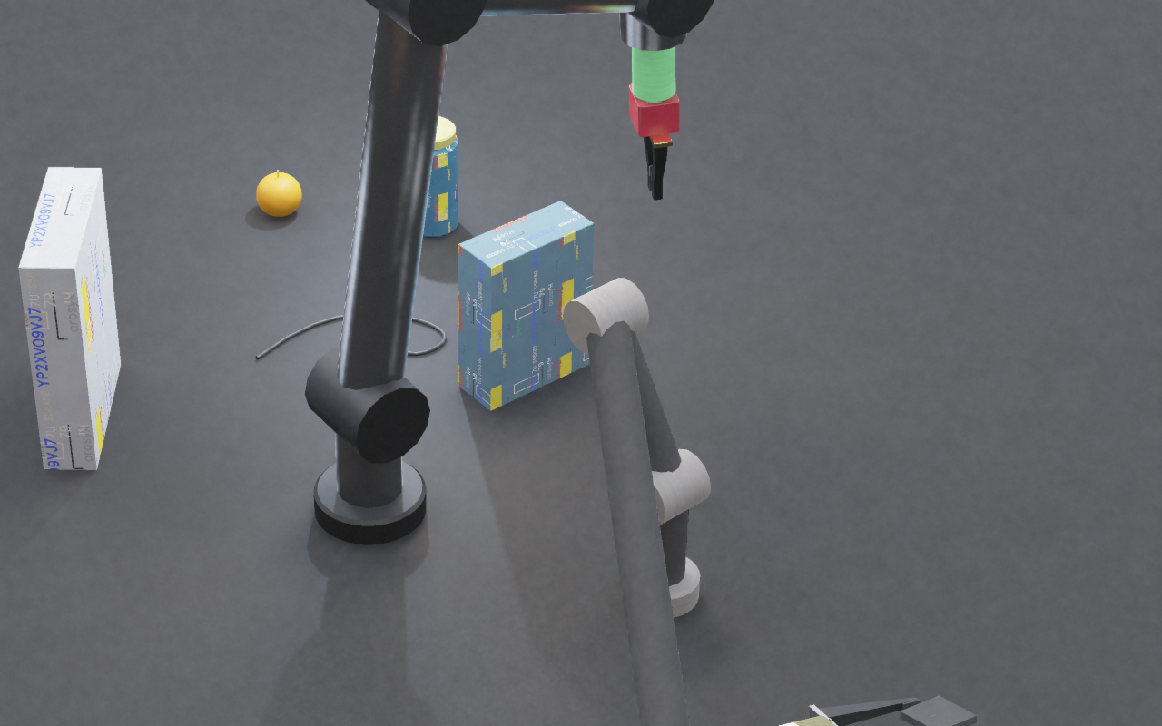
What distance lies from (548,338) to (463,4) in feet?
2.05

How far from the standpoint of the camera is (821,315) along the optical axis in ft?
10.72

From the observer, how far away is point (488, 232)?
3.02 meters

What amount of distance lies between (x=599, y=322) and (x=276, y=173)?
876 mm

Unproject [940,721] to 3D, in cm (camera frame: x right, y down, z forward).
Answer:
(34.9, 34.9, 251.9)

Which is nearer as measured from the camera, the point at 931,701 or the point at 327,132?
the point at 931,701

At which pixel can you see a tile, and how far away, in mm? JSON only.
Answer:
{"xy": [938, 714], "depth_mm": 2531}

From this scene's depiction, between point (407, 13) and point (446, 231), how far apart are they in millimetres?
870

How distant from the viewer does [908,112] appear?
3.68 meters

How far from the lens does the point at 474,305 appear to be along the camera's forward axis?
3.03 m

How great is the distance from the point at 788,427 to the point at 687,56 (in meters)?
0.89

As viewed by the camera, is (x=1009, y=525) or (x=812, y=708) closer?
(x=812, y=708)

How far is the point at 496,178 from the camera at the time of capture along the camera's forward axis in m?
3.51

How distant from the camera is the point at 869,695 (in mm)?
2711

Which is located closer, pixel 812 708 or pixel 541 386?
pixel 812 708

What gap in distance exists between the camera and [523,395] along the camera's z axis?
10.218 feet

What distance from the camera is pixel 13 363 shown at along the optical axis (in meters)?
3.14

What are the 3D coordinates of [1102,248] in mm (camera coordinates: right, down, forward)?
(686, -151, 3406)
